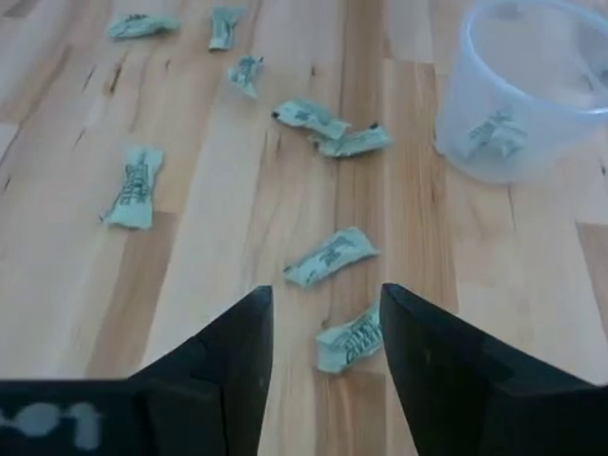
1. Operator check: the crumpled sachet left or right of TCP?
right
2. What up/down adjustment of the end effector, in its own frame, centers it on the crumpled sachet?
3 inches down
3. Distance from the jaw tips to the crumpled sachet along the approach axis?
around 4 inches
